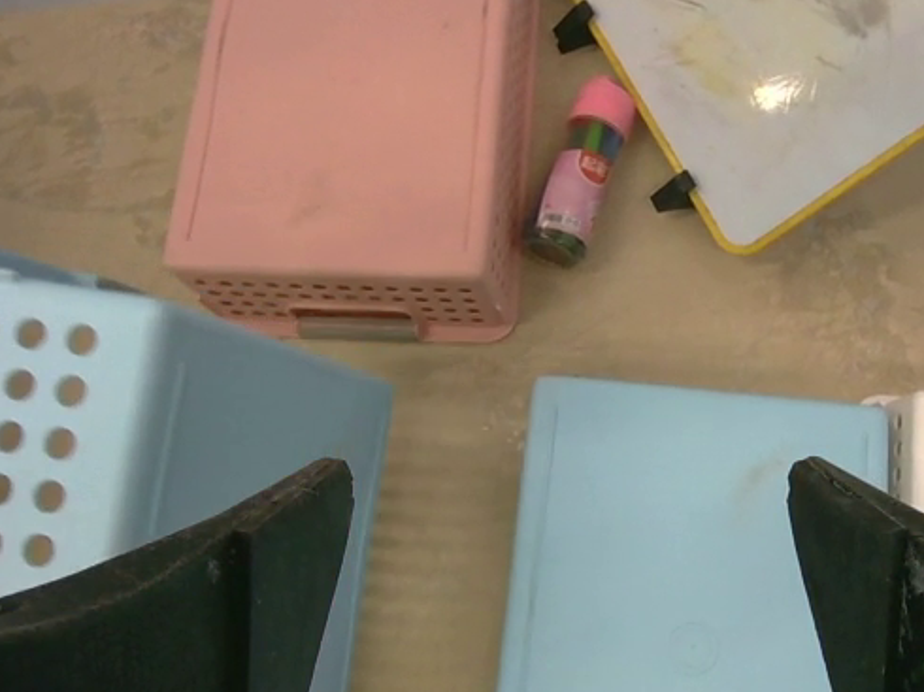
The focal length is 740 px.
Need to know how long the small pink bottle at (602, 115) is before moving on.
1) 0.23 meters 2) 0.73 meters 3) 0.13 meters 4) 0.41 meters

3

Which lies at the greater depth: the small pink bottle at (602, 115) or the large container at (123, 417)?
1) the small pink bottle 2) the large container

1

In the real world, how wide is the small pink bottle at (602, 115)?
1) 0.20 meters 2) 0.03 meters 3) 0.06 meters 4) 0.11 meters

2

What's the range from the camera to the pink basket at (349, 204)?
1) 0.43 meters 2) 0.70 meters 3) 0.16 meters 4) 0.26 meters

1

